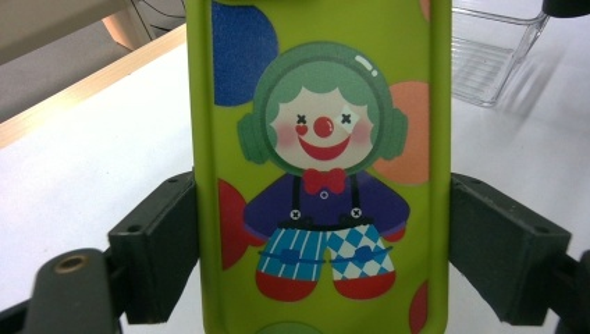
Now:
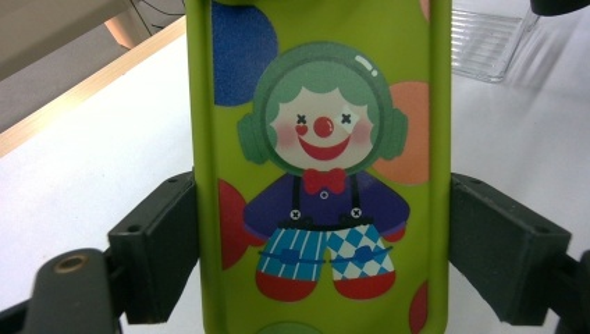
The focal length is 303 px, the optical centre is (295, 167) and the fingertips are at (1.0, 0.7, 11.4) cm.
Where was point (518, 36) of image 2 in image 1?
[509, 66]
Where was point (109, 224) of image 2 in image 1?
[111, 222]
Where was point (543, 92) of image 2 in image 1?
[530, 119]
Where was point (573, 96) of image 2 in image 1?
[556, 124]
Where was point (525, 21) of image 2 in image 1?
[516, 52]
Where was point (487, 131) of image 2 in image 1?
[479, 152]
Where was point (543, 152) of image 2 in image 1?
[529, 174]
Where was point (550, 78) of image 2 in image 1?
[536, 107]
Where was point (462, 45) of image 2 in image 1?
[458, 70]
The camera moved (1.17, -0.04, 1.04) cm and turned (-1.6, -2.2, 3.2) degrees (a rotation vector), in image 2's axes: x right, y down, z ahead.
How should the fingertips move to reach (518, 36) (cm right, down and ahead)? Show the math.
Match in image 1: (509, 66)
Lens distortion: small
With the camera's turn undone = (509, 66) rotated by (1.6, 2.2, -3.2) degrees = (523, 41)
Shift in x = 523 - 518 = 5 px, too small to triangulate
Depth by eye ~ 22.1 cm
Right of the camera ~ 16.5 cm
Down from the camera ~ -9.6 cm
Offset = (right, down, depth) - fingertips = (16.5, -9.6, 22.1) - (1.0, 0.7, 11.4) = (15.5, -10.3, 10.7) cm
Would closing now pinch that exact spot? no
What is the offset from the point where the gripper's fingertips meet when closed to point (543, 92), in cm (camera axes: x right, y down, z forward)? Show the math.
Match in image 1: (530, 119)
Lens distortion: small
With the camera's turn undone = (530, 119) rotated by (1.6, 2.2, -3.2) degrees = (547, 95)
Shift in x = 547 - 543 = 4 px, too small to triangulate
Depth by eye ~ 22.9 cm
Right of the camera ~ 19.0 cm
Down from the camera ~ -5.7 cm
Offset = (right, down, depth) - fingertips = (19.0, -5.7, 22.9) - (1.0, 0.7, 11.4) = (18.0, -6.4, 11.5) cm
Would closing now pinch that exact spot? no
